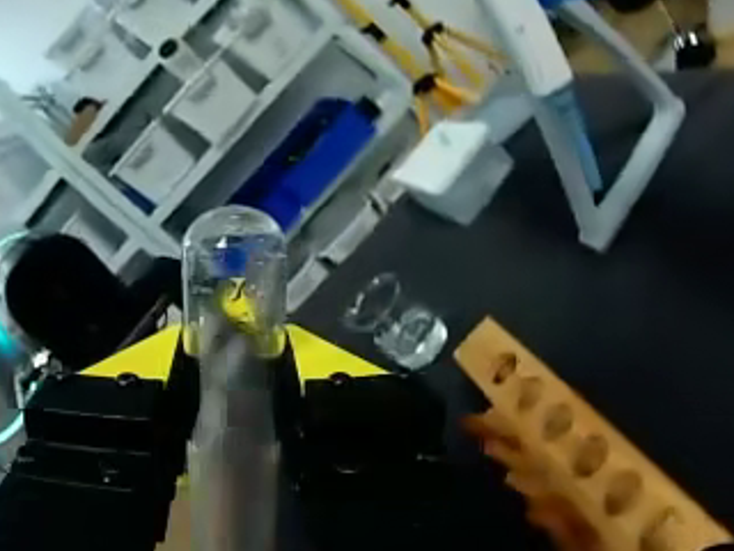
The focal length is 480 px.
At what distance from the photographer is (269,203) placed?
178.6cm

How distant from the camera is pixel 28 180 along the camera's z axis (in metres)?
1.611

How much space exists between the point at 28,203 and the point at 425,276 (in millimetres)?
1720

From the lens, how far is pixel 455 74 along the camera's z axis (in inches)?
84.87

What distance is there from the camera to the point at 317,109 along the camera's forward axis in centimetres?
216.9

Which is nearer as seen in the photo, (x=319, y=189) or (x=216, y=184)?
(x=319, y=189)

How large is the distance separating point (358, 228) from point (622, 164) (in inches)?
63.45

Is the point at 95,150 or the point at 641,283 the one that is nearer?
the point at 641,283

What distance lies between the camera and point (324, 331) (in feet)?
2.164

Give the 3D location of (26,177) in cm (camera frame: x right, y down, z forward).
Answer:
(-139.1, -34.9, 161.1)

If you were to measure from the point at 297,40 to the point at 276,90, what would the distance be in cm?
21.2

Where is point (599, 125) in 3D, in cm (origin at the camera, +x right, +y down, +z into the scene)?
(26.3, -14.1, 47.0)

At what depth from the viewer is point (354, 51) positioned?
2.126 m

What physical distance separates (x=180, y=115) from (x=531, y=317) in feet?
5.049

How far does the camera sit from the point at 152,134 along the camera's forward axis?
5.380 feet

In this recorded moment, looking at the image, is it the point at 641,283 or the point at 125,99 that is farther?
the point at 125,99

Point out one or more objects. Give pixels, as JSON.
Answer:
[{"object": "small clear beaker", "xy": [388, 320]}]

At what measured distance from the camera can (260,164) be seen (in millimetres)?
2280
